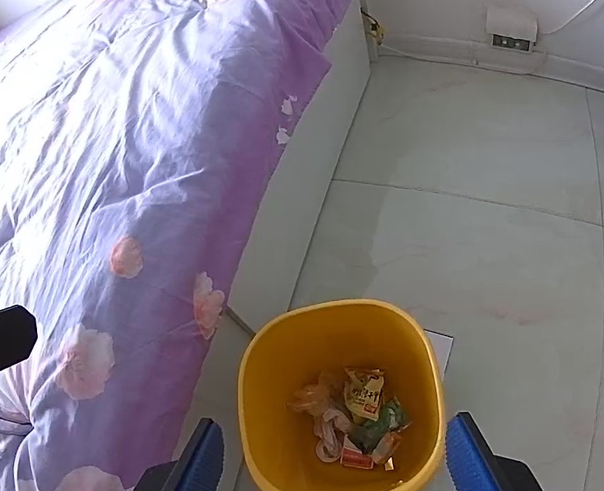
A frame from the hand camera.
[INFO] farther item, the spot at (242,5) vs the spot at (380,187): spot at (380,187)
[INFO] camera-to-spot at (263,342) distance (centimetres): 47.2
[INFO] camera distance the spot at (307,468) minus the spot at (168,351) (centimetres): 11.1
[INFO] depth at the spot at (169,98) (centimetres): 56.0
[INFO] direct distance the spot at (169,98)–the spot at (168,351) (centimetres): 34.4
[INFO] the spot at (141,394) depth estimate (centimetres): 40.5
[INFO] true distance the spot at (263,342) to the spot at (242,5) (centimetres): 53.9
